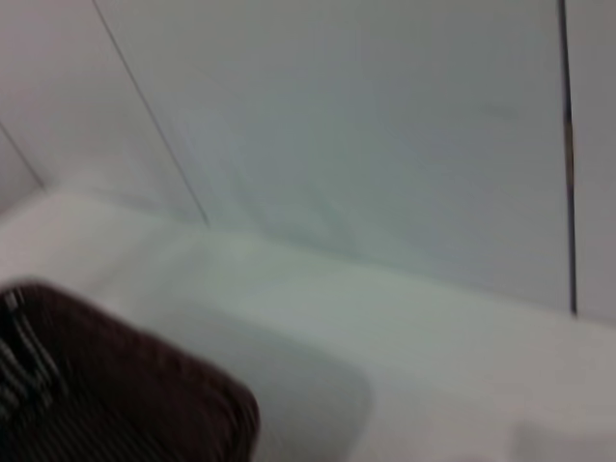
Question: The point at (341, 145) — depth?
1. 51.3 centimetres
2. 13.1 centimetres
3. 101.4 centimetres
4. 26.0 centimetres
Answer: 1. 51.3 centimetres

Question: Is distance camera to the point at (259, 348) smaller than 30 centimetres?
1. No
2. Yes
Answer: 1. No

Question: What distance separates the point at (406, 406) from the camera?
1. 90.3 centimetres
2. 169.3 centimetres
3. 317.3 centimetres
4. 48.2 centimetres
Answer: 4. 48.2 centimetres

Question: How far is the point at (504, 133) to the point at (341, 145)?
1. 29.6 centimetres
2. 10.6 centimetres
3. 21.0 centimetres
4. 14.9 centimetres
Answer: 4. 14.9 centimetres

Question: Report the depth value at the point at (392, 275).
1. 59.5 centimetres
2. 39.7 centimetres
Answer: 1. 59.5 centimetres

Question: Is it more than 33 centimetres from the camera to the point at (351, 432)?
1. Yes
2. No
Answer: 1. Yes

